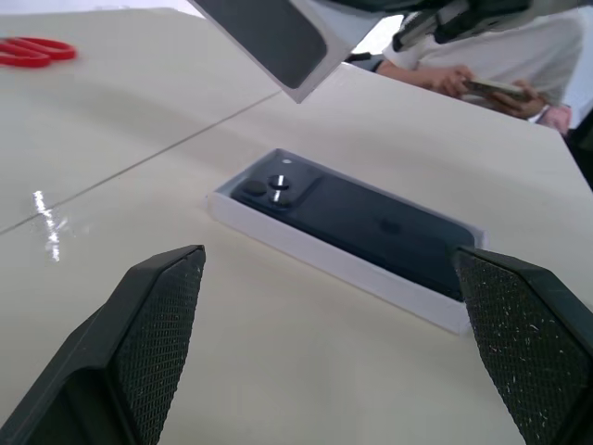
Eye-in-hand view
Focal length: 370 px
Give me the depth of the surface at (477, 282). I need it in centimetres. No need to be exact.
Its depth is about 9 centimetres.
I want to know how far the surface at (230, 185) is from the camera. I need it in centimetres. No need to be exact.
Somewhere near 24 centimetres.
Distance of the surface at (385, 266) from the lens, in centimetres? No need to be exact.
Estimated at 20 centimetres.
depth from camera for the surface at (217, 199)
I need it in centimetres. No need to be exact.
It's 23 centimetres away.
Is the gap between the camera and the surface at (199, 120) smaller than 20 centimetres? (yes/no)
No.
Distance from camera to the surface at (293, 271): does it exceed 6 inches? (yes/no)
Yes.
